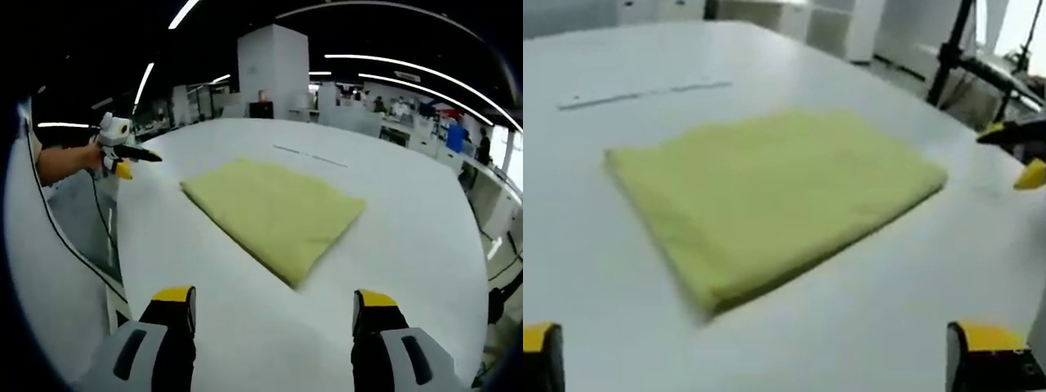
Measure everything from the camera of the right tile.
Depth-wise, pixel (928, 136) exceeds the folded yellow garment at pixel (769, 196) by 9 in.
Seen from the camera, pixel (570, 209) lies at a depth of 10 in.
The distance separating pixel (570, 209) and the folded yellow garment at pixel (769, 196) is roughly 7 in.
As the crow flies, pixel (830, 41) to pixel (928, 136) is 151 in.
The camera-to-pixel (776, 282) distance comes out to 9 in.
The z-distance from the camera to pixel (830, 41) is 153 in.
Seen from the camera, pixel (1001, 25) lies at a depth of 125 in.
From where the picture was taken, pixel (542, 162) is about 12 in away.
